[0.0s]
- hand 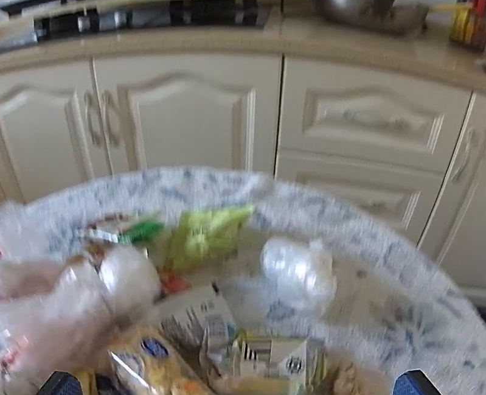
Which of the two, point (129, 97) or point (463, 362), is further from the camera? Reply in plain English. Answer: Point (129, 97) is the more distant one.
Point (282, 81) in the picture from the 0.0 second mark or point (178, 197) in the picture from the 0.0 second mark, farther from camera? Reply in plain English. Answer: Point (282, 81) in the picture from the 0.0 second mark, it's more distant.
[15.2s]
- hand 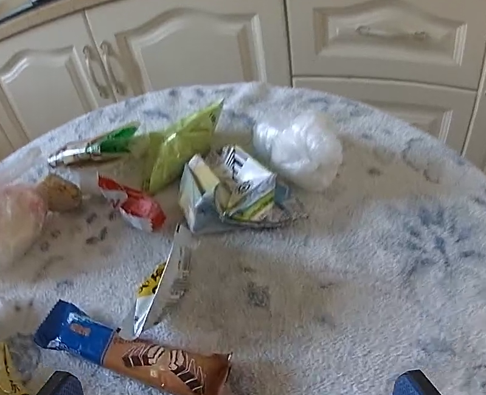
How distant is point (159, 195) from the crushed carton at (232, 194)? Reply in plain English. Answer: Close to 6.4 cm.
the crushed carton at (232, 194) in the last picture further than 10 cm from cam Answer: yes
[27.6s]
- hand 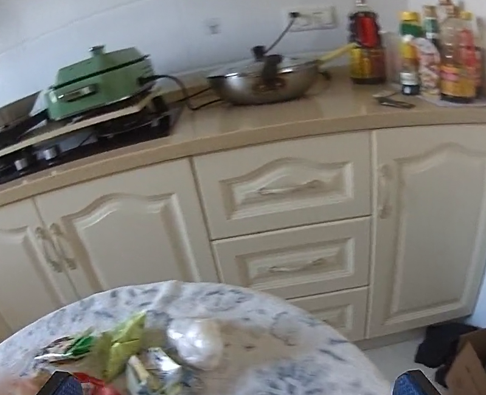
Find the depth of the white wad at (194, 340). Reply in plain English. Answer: Roughly 32.7 cm.
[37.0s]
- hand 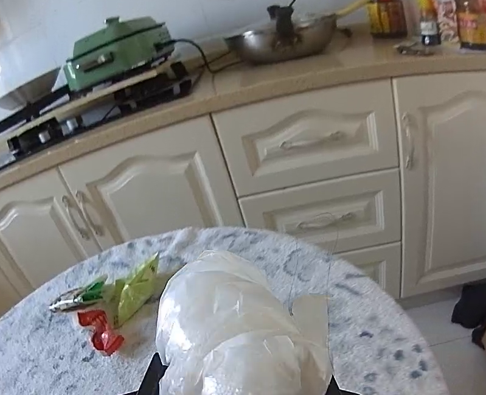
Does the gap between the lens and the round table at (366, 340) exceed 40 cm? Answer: no
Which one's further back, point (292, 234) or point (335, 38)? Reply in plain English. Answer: Point (335, 38) is the farther one.
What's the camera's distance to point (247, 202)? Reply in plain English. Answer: Maybe 90.8 cm.
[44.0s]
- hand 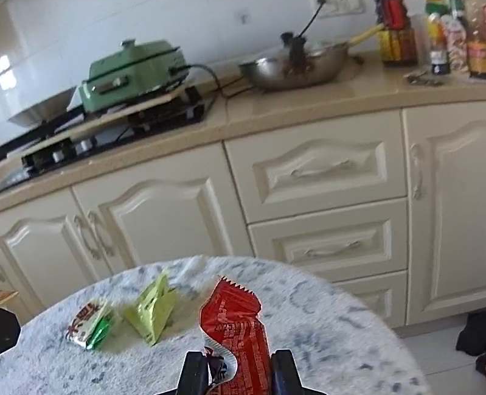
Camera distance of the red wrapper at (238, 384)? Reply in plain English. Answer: The camera is 10.4 cm from the red wrapper at (238, 384).
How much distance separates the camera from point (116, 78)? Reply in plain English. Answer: Maybe 85.4 cm.
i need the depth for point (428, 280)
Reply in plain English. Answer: Its depth is about 96.5 cm.
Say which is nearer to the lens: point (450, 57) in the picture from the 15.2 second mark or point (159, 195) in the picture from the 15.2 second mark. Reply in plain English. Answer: That's point (159, 195) in the picture from the 15.2 second mark.
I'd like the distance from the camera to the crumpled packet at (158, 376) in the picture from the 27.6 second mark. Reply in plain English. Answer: 31.9 cm.
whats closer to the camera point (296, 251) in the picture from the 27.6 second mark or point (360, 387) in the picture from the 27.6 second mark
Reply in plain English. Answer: Pretty sure it's point (360, 387) in the picture from the 27.6 second mark.
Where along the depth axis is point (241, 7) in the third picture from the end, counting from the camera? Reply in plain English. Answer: Roughly 118.5 cm from the viewpoint.
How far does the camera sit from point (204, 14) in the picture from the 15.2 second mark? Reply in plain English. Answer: It's roughly 66.6 cm from the lens.
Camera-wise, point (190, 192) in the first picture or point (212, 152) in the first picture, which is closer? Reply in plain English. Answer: It looks like point (190, 192) in the first picture is nearer.
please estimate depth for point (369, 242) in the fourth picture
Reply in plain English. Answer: The camera is 96.0 cm from point (369, 242) in the fourth picture.
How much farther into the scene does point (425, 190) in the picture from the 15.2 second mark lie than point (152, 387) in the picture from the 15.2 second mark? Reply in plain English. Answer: By about 7.0 cm.
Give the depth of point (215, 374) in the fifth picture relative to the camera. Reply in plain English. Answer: About 10.7 cm from the camera.
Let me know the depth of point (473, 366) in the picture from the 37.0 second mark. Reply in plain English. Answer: I'd estimate 85.4 cm.
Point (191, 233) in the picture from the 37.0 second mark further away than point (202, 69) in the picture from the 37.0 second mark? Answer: no
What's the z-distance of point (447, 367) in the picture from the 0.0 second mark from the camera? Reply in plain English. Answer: Its depth is about 22.9 cm.
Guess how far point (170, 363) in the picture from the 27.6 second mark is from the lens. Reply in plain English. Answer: The depth is 32.5 cm.
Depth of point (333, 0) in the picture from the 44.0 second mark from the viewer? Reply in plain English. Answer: Depth: 116.5 cm.
